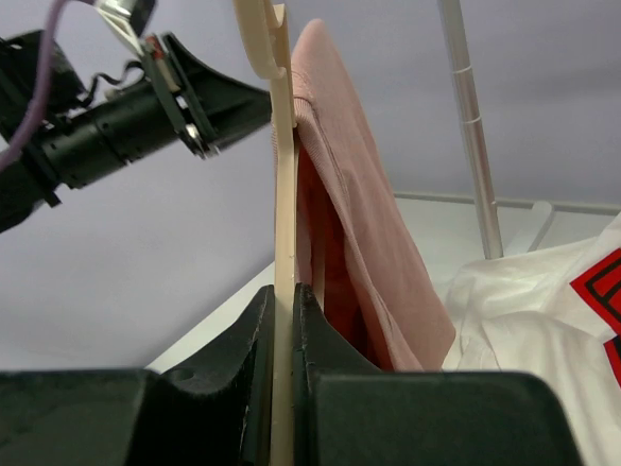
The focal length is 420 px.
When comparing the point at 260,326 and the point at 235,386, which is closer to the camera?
the point at 235,386

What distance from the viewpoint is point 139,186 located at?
30.09 inches

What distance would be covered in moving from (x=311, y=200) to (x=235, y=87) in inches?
8.55

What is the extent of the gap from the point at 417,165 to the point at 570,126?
1.049ft

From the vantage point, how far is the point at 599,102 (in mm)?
595

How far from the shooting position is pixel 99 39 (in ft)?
2.250

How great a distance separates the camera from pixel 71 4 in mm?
652

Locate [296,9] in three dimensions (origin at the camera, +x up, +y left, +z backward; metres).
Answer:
(0.482, 0.030, -0.906)

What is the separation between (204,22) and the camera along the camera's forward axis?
0.802 metres

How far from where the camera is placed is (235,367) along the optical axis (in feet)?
0.249

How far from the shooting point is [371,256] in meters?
0.232

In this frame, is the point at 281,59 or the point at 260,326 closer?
the point at 260,326

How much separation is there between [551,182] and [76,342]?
87.4cm

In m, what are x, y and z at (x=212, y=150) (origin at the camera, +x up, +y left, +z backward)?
(0.075, 0.089, -0.380)

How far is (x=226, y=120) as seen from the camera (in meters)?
0.366

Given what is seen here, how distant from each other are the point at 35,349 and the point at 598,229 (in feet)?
3.003

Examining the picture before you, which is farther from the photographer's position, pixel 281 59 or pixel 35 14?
pixel 35 14
